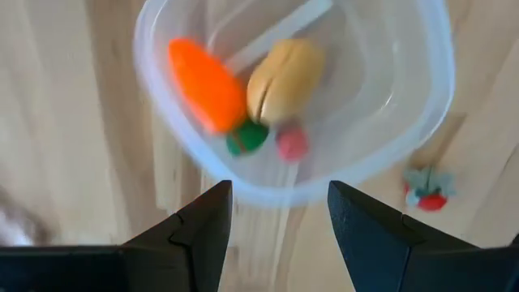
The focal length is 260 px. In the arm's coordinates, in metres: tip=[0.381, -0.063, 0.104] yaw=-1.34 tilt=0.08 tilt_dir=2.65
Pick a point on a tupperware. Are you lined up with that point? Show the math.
Tupperware: pixel (405, 122)
Spot straight below the gripper: (282, 115)
Gap right in the picture ≈ 0.100 m
Gap up in the picture ≈ -0.005 m
Picture right, in the arm's axes = (cos(yaw), sin(yaw)) = (cos(-1.34), sin(-1.34)) = (0.229, -0.973)
Picture up, in the arm's axes = (-sin(yaw), cos(yaw)) = (0.973, 0.229)
Move = gap right × picture right + gap up × picture up = 0.100 × (0.229, -0.973) + (-0.005) × (0.973, 0.229) = (0.018, -0.098) m
Goal = tip + move = (0.381, -0.063) + (0.018, -0.098) = (0.399, -0.161) m
Distance to move = √(0.018² + (-0.098)²) = 0.100 m
Lined up (within 0.02 m)? 0.100 ≥ 0.02, so no
